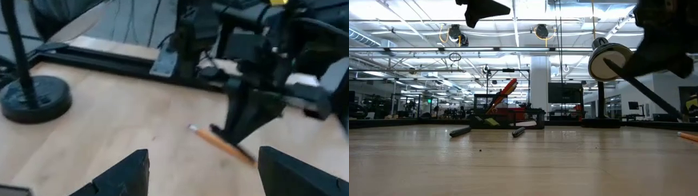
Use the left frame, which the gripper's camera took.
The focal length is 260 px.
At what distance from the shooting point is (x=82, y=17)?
0.360 metres

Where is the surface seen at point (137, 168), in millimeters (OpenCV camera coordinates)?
(-12, 23, 84)

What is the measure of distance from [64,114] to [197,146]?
0.259 metres

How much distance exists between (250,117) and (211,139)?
165 mm

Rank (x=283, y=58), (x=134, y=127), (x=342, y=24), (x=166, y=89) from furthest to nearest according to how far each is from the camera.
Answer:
(x=166, y=89), (x=134, y=127), (x=283, y=58), (x=342, y=24)

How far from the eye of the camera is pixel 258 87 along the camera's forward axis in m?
0.333

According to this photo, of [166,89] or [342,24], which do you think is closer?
[342,24]

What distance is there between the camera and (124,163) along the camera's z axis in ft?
0.291

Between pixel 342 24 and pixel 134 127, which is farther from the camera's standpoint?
pixel 134 127

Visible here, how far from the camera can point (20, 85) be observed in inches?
19.87

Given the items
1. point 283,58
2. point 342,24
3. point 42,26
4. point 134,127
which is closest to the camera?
point 342,24

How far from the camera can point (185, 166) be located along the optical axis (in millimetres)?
420

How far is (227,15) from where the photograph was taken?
37.97 inches

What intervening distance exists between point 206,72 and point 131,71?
27.5 centimetres

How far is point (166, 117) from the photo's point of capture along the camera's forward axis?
0.520 m

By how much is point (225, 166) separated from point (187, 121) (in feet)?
0.409

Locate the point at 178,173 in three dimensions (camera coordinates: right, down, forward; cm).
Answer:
(0.7, 12.0, 40.7)

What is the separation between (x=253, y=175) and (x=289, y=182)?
1.204 ft

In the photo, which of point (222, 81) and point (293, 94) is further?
point (222, 81)

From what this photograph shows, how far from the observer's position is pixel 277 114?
0.334 meters

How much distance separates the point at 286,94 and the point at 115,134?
0.968 feet

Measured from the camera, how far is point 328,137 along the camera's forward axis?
519 mm

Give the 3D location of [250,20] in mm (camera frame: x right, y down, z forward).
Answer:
(273, -274, 935)
